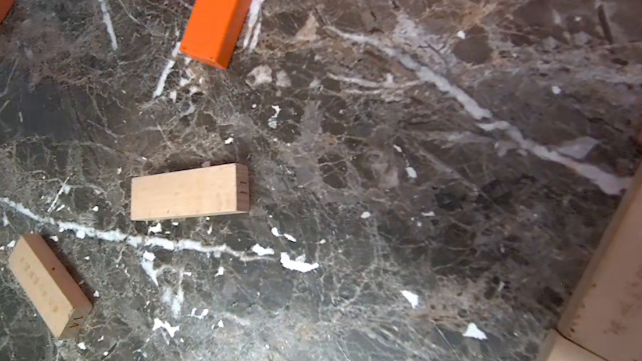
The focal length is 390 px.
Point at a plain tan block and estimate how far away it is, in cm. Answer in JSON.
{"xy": [209, 190], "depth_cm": 21.8}
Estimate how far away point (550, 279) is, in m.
0.160
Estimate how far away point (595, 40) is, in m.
0.163
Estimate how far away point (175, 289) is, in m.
0.237
